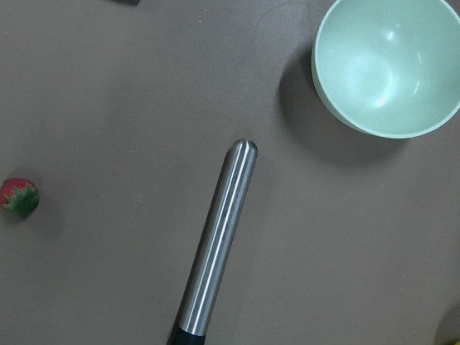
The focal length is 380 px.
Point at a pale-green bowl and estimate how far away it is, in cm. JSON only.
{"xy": [385, 62], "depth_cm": 35.9}
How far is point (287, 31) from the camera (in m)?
0.370
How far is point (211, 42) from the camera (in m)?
0.366
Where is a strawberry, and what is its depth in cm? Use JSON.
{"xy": [18, 197], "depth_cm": 32.1}
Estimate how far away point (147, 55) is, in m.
0.363
